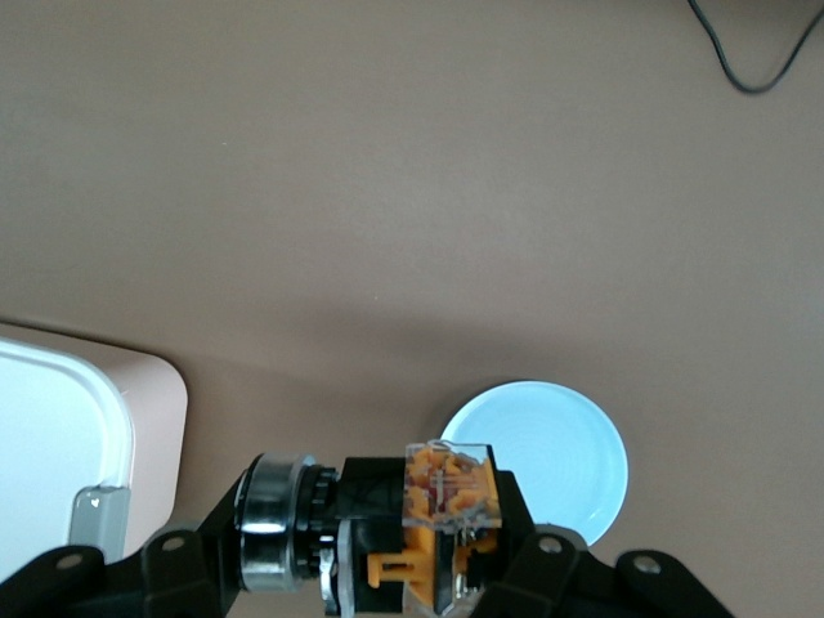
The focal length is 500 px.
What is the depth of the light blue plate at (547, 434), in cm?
48.0
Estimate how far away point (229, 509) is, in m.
0.128
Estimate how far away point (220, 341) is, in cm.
50.6
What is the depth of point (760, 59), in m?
0.447
